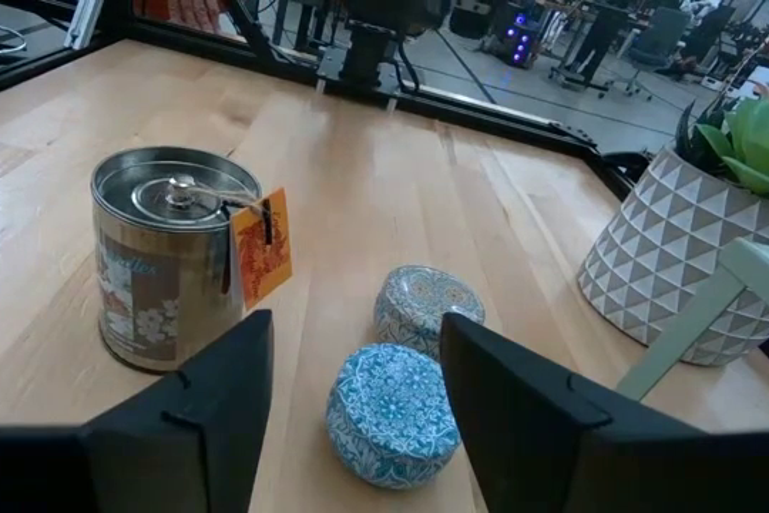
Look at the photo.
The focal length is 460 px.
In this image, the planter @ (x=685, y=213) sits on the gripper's right.
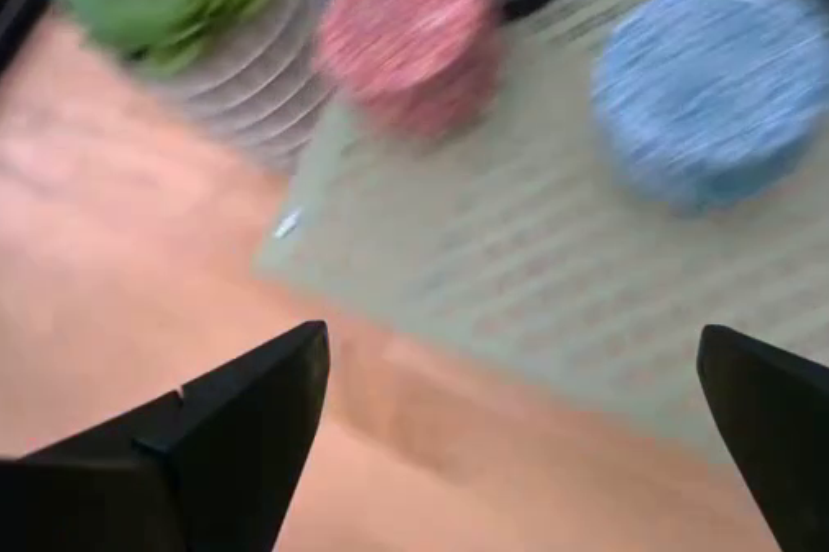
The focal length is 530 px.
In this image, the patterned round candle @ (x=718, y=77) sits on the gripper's right.
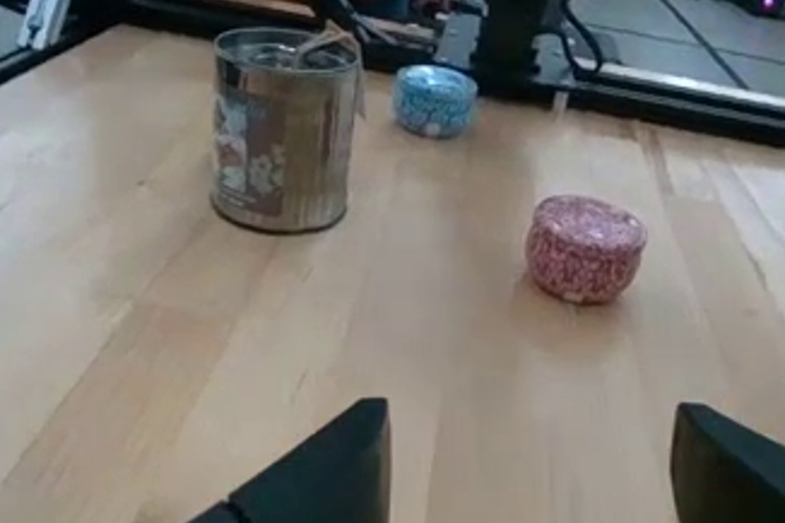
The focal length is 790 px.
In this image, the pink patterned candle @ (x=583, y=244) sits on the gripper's right.
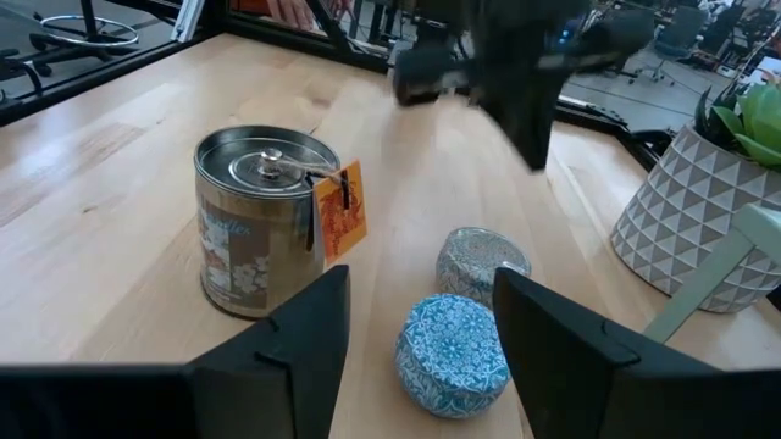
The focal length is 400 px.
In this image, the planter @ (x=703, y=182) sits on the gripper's right.
